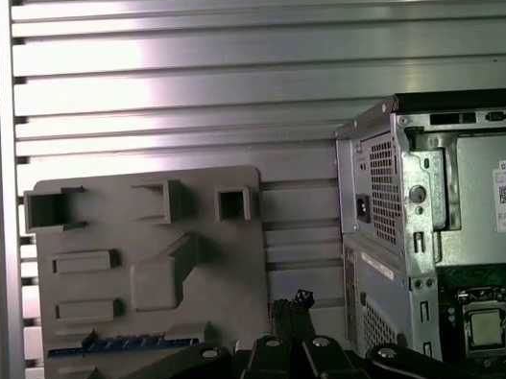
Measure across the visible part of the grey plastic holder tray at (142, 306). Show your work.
Real size ≈ 21.7 cm
Opposite edges: (39, 287), (264, 270)
Apparent size = √((264 - 39)² + (287 - 270)²) = 226 px
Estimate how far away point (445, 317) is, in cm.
35.9
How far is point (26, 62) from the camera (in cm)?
37.6
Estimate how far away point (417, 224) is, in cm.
20.9
